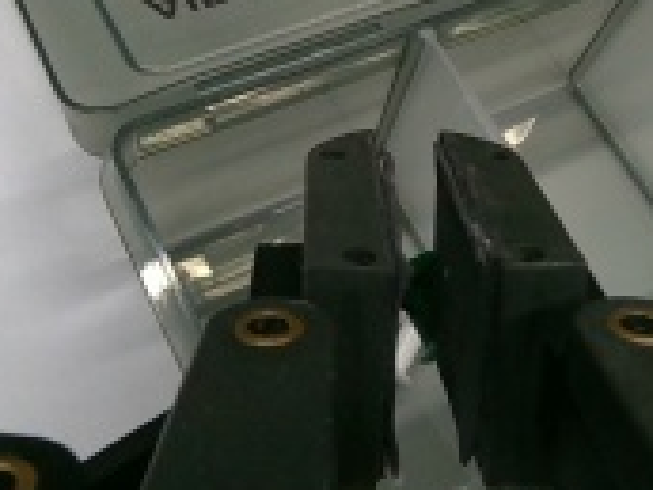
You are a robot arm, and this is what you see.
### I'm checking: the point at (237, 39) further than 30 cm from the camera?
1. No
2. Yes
1. No

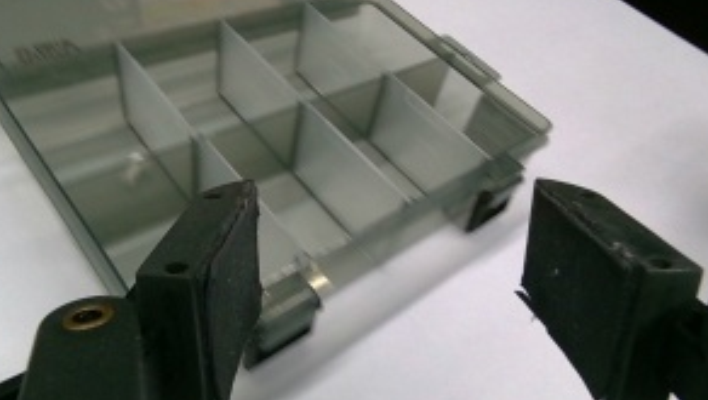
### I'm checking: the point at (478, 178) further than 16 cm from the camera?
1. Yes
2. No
1. Yes

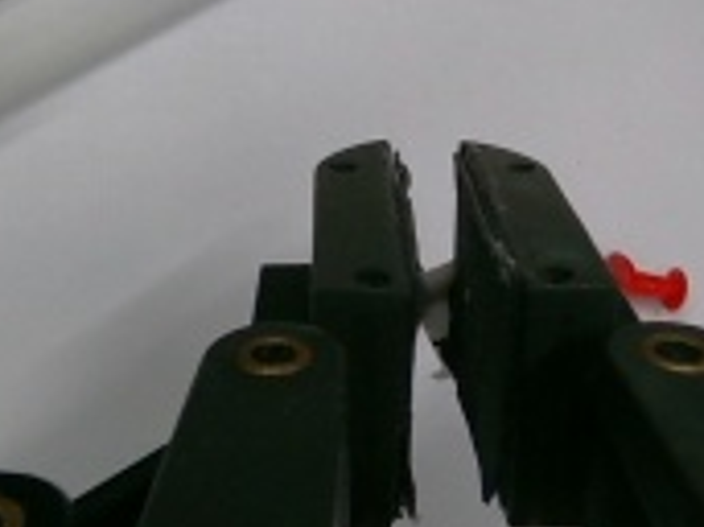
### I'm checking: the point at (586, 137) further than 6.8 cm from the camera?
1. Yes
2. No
1. Yes

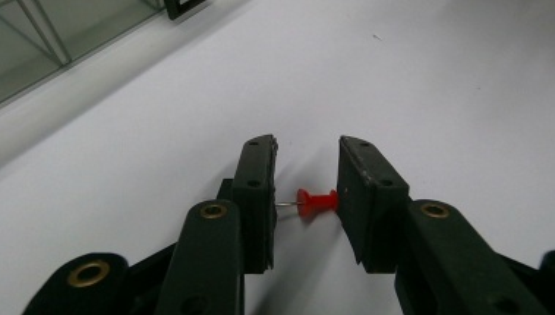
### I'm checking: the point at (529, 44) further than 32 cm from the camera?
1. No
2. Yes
1. No

